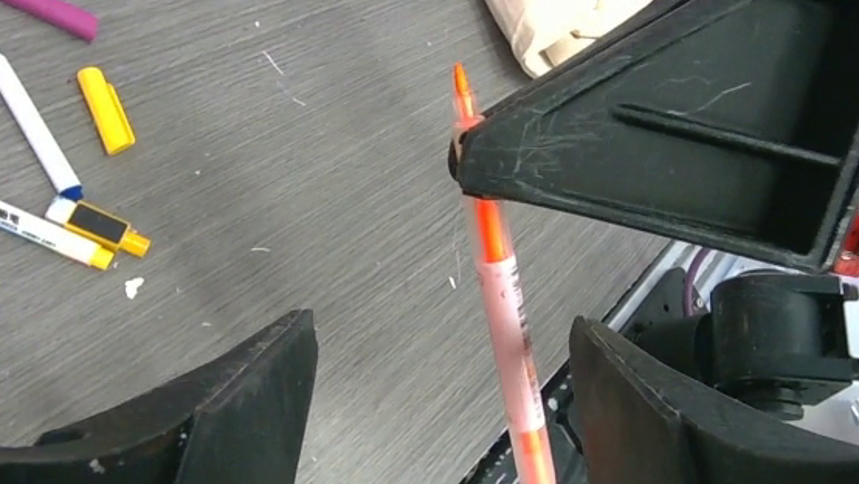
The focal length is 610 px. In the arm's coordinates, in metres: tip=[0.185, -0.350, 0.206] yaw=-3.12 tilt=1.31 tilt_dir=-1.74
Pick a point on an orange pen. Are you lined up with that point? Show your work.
Orange pen: pixel (492, 248)
Spot straight below the gripper: (220, 405)
Error right in the picture: about 0.003 m
Error up in the picture: about 0.017 m
Picture right, in the arm's axes = (cos(yaw), sin(yaw)) = (cos(-3.12), sin(-3.12)) = (-1.000, -0.022)
Picture up, in the arm's axes = (-sin(yaw), cos(yaw)) = (0.022, -1.000)
Move = error right * picture right + error up * picture up = 0.003 * (-1.000, -0.022) + 0.017 * (0.022, -1.000) = (-0.003, -0.017) m
Goal = tip + move = (0.185, -0.350) + (-0.003, -0.017) = (0.182, -0.367) m
Length of the move = sqrt((-0.003)^2 + (-0.017)^2) = 0.017 m
Lined up (within 0.02 m)? 0.017 < 0.02, so yes
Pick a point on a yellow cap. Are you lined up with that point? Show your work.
Yellow cap: pixel (117, 135)
Spot straight below the gripper: (220, 405)
Error right in the picture: about -0.069 m
Error up in the picture: about 0.119 m
Picture right, in the arm's axes = (cos(yaw), sin(yaw)) = (cos(-3.12), sin(-3.12)) = (-1.000, -0.022)
Picture up, in the arm's axes = (-sin(yaw), cos(yaw)) = (0.022, -1.000)
Move = error right * picture right + error up * picture up = -0.069 * (-1.000, -0.022) + 0.119 * (0.022, -1.000) = (0.072, -0.117) m
Goal = tip + move = (0.185, -0.350) + (0.072, -0.117) = (0.257, -0.467) m
Length of the move = sqrt(0.072^2 + (-0.117)^2) = 0.137 m
Lined up (within 0.02 m)? 0.137 >= 0.02, so no
